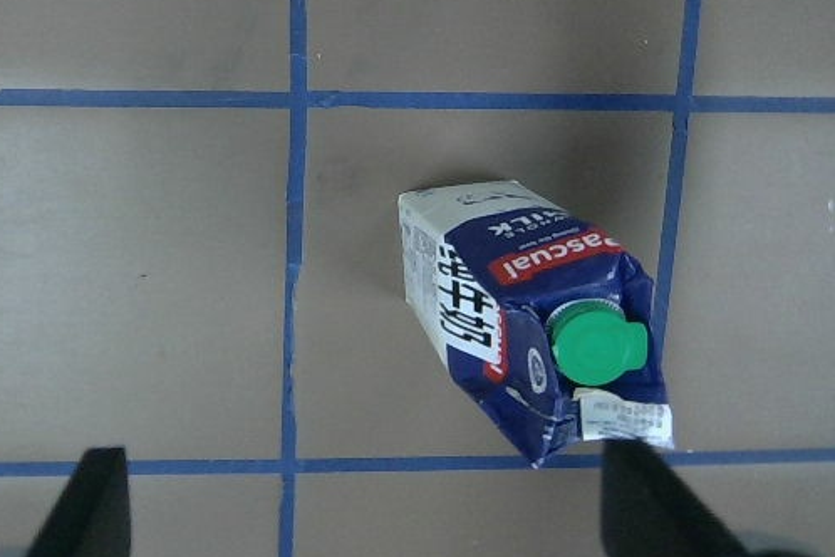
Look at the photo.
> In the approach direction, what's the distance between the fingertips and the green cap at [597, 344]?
13.4 centimeters
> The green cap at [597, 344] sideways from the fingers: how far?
10.0 centimeters right
